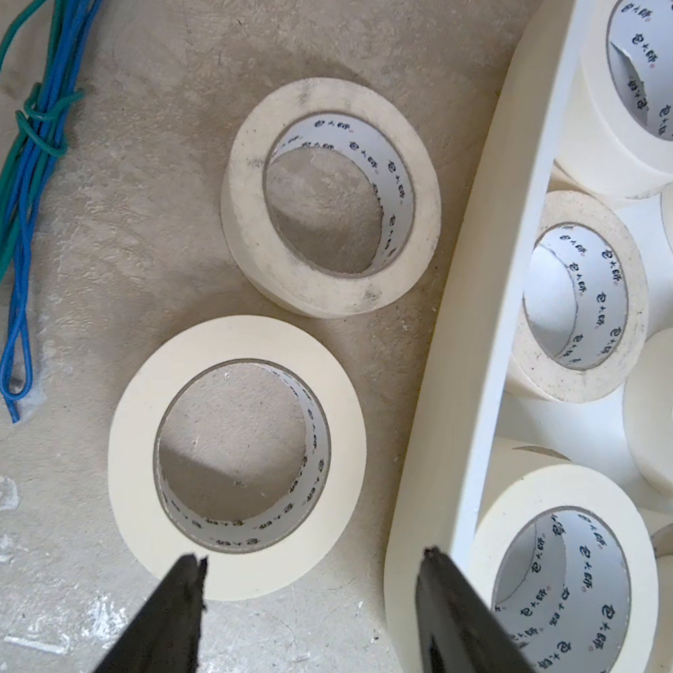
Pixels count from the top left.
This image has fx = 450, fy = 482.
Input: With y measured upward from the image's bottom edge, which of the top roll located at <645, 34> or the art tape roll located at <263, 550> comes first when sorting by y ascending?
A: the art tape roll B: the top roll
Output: A
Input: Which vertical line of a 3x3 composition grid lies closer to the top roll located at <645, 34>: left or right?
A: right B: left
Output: A
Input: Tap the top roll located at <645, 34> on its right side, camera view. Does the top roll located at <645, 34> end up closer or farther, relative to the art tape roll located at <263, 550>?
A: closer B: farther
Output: A
